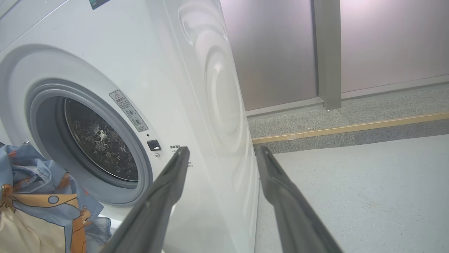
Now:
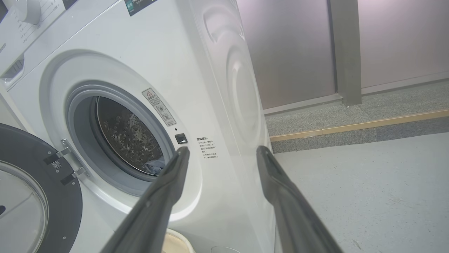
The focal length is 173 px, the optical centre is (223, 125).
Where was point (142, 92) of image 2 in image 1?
[110, 94]
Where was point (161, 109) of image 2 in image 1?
[131, 113]
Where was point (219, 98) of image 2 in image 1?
[195, 103]
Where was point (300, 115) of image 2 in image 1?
[283, 117]
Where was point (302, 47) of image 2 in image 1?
[287, 50]
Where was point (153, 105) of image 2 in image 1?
[122, 108]
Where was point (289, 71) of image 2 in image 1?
[273, 74]
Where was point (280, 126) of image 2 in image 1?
[263, 128]
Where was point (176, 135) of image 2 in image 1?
[148, 142]
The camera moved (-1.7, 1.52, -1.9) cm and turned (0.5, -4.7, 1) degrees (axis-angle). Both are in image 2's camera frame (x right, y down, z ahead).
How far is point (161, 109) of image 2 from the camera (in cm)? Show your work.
Match in image 1: (131, 113)
Lens distortion: small
With the camera's turn undone = (131, 113) rotated by (-0.5, 4.7, -1) degrees = (148, 116)
Disparity in x = 148 − 161 = -13 px
Pixels from centre = 148 − 223 = -75 px
Depth = (focal length × move right − pixels from centre × move ahead) / disparity = (173 × (-1.7) − (-75) × (-1.9)) / (-13) = (-294.1 − 142.5) / (-13) = -436.6 / (-13) = 33.6 cm
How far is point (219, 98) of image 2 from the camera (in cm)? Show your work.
Match in image 1: (195, 103)
Lens distortion: small
With the camera's turn undone = (195, 103) rotated by (-0.5, 4.7, -1) degrees = (209, 105)
Disparity in x = 209 − 219 = -10 px
Pixels from centre = 209 − 223 = -14 px
Depth = (focal length × move right − pixels from centre × move ahead) / disparity = (173 × (-1.7) − (-14) × (-1.9)) / (-10) = (-294.1 − 26.6) / (-10) = -320.7 / (-10) = 32.1 cm
